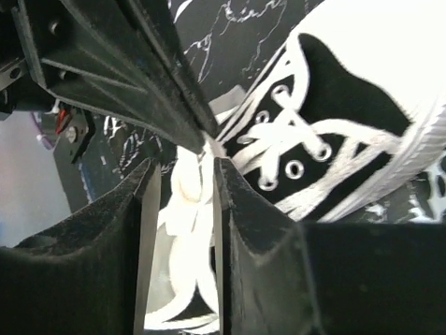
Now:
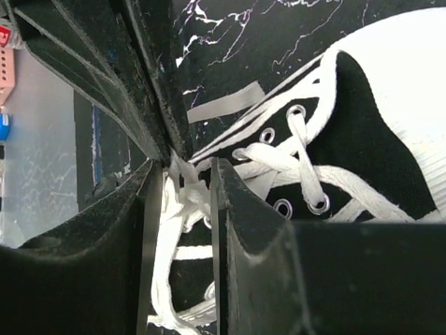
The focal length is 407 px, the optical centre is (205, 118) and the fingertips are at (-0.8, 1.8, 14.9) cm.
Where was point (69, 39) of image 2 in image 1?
[95, 69]
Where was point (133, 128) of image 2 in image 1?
[164, 125]
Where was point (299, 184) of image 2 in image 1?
[302, 143]
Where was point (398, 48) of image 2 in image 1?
[344, 16]
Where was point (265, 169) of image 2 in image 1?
[269, 143]
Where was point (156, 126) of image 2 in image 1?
[187, 112]
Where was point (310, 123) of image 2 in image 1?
[294, 96]
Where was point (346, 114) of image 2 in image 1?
[319, 82]
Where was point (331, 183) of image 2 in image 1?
[327, 133]
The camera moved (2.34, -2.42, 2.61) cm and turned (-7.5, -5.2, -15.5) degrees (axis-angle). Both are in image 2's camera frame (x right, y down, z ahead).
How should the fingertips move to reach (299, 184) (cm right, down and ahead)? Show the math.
In image 1: (302, 143)
Lens distortion: small
Corrected for the turn = (302, 143) rotated by (7.5, 5.2, 15.5) degrees = (338, 121)
Parallax in y = 121 − 184 = -63 px
Pixels from centre = 121 − 118 = 3 px
Depth = (focal length × move down − pixels from centre × move ahead) / parallax = (407 × (-2.42) − 3 × 2.61) / (-63) = (-984.94 − 7.83) / (-63) = -992.77 / (-63) = 15.8 cm
Right of the camera = (x − centre x) × depth / focal length = (299 − 205) × 15.8 / 407 = 3.6 cm
Down from the camera = (y − centre y) × depth / focal length = (184 − 118) × 15.8 / 407 = 2.6 cm
Offset = (right, down, depth) − fingertips = (3.6, 2.6, 15.8) − (-0.8, 1.8, 14.9) = (4.4, 0.8, 0.9) cm
Is that point where the fingertips would close? maybe
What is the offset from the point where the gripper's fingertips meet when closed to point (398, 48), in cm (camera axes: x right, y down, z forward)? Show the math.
In image 1: (344, 16)
Lens distortion: small
Corrected for the turn = (344, 16) rotated by (7.5, 5.2, 15.5) degrees = (424, 3)
Parallax in y = 3 − 48 = -45 px
Pixels from centre = 3 − 118 = -115 px
Depth = (focal length × move down − pixels from centre × move ahead) / parallax = (407 × (-2.42) − (-115) × 2.61) / (-45) = (-984.94 − (-300.15)) / (-45) = -684.79 / (-45) = 15.2 cm
Right of the camera = (x − centre x) × depth / focal length = (398 − 205) × 15.2 / 407 = 7.2 cm
Down from the camera = (y − centre y) × depth / focal length = (48 − 118) × 15.2 / 407 = -2.6 cm
Offset = (right, down, depth) − fingertips = (7.2, -2.6, 15.2) − (-0.8, 1.8, 14.9) = (8.0, -4.4, 0.3) cm
Is that point where the fingertips would close? no
